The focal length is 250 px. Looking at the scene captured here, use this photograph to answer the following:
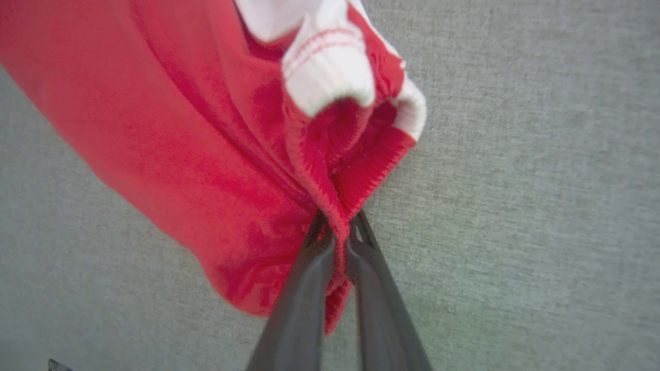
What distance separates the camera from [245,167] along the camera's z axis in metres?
0.11

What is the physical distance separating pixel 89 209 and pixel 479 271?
0.19m

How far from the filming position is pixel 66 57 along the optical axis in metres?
0.13

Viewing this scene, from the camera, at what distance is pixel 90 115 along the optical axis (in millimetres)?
124

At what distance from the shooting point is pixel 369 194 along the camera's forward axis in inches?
3.52

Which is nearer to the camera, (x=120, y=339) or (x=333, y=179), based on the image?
(x=333, y=179)

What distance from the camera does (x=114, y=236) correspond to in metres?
0.13

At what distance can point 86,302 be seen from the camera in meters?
0.14

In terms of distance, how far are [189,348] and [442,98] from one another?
15.8cm

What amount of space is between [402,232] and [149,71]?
5.24 inches

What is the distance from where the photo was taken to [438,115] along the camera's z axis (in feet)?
0.31

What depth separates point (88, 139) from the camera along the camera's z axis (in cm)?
12.7

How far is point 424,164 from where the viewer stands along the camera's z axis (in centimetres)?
9.6

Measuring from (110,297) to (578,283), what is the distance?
210 millimetres

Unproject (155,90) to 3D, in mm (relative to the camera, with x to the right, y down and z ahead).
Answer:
(-81, -43, 116)

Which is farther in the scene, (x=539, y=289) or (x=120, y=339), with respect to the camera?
(x=120, y=339)

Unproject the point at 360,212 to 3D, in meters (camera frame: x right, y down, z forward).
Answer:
(0.011, 0.010, 0.091)

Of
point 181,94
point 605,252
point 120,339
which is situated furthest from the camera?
point 120,339

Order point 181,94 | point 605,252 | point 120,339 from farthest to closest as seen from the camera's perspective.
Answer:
point 120,339 > point 181,94 > point 605,252

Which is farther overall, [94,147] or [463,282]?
[94,147]

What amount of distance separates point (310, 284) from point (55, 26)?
0.616 feet

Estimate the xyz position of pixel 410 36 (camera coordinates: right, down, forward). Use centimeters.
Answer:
(3.1, -5.8, 9.9)
